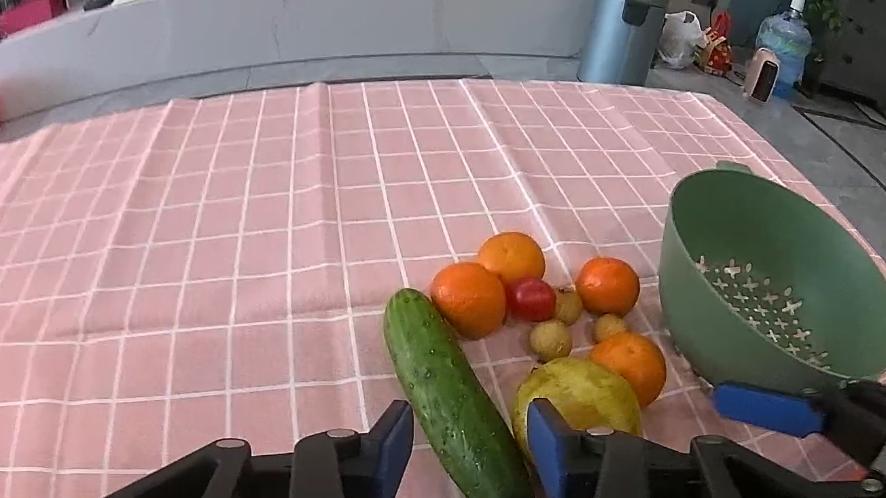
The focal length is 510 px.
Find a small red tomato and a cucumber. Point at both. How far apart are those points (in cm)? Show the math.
Small red tomato: at (529, 298), depth: about 29.9 cm
Cucumber: at (473, 442), depth: about 22.8 cm
Offset in the image plane: about 7.4 cm
Depth offset = 29.9 - 22.8 = 7.1 cm
Straight-line distance = sqrt(offset in the image plane^2 + depth offset^2) = sqrt(7.4^2 + 7.1^2) = 10.3 cm
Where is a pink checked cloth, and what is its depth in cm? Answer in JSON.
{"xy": [145, 286], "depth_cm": 30.4}
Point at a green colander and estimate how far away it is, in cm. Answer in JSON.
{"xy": [771, 298], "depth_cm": 37.4}
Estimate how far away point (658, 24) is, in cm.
142.1
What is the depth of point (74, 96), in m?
1.289
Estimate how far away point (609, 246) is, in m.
0.393
